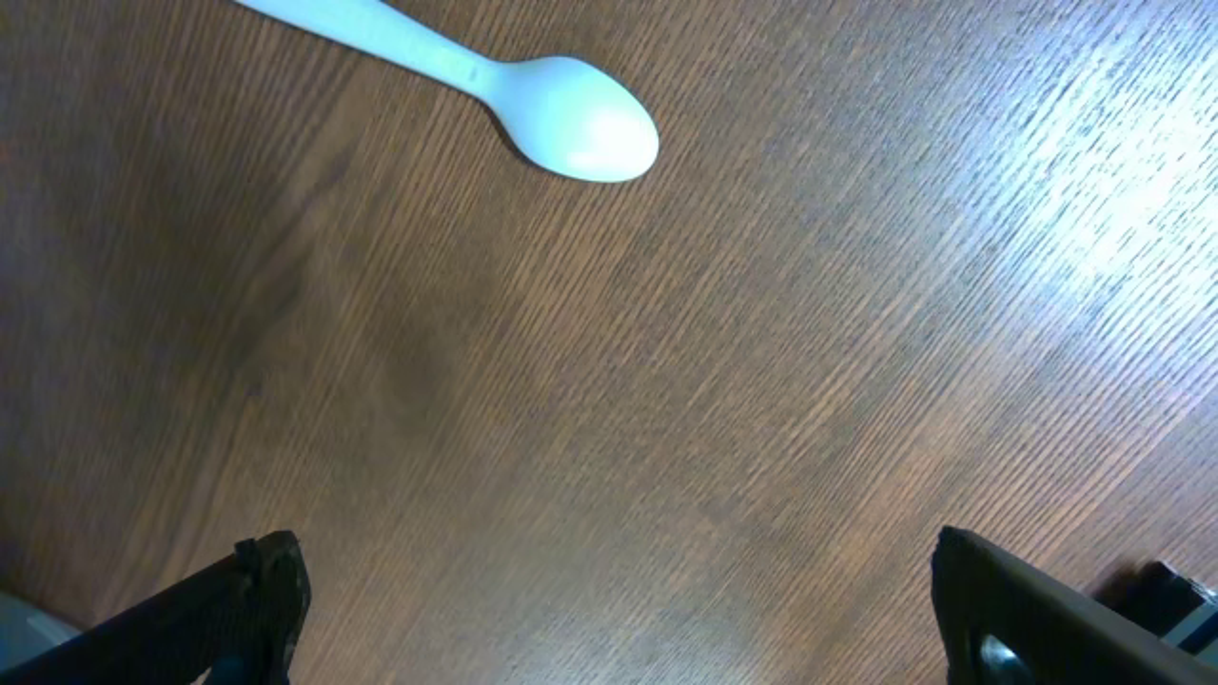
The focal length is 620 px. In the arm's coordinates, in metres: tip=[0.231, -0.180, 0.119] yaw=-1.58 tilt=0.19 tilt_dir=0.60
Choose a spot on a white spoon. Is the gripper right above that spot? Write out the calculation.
White spoon: pixel (573, 117)
Where the gripper would land: (646, 342)
Offset right in the image ≈ -0.023 m
Offset up in the image ≈ 0.075 m
Image right, in the arm's axes = (cos(yaw), sin(yaw)) = (cos(-1.58), sin(-1.58)) = (-0.009, -1.000)
Image up, in the arm's axes = (-sin(yaw), cos(yaw)) = (1.000, -0.009)
Move = offset right × image right + offset up × image up = -0.023 × (-0.009, -1.000) + 0.075 × (1.000, -0.009) = (0.075, 0.022) m
New position = tip + move = (0.231, -0.180) + (0.075, 0.022) = (0.306, -0.158) m
Length of the move = √(0.075² + 0.022²) = 0.078 m
Lined up (within 0.02 m)? 0.078 ≥ 0.02, so no
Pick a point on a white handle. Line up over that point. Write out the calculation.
White handle: pixel (425, 48)
Where the gripper would land: (646, 342)
Offset right in the image ≈ -0.071 m
Offset up in the image ≈ 0.096 m
Image right, in the arm's axes = (cos(yaw), sin(yaw)) = (cos(-1.58), sin(-1.58)) = (-0.009, -1.000)
Image up, in the arm's axes = (-sin(yaw), cos(yaw)) = (1.000, -0.009)
Move = offset right × image right + offset up × image up = -0.071 × (-0.009, -1.000) + 0.096 × (1.000, -0.009) = (0.097, 0.070) m
New position = tip + move = (0.231, -0.180) + (0.097, 0.070) = (0.328, -0.110) m
Length of the move = √(0.097² + 0.070²) = 0.120 m
Already lined up (within 0.02 m)? 0.120 ≥ 0.02, so no
